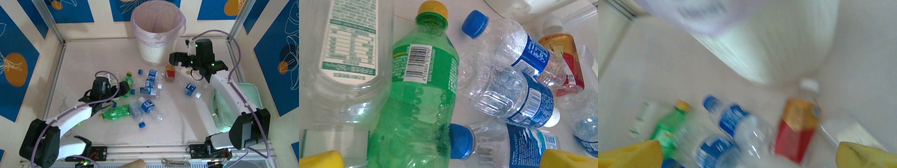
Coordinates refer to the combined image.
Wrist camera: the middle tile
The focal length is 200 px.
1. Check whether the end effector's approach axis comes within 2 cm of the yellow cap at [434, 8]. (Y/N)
N
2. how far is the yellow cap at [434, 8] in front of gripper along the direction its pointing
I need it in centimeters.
12.7
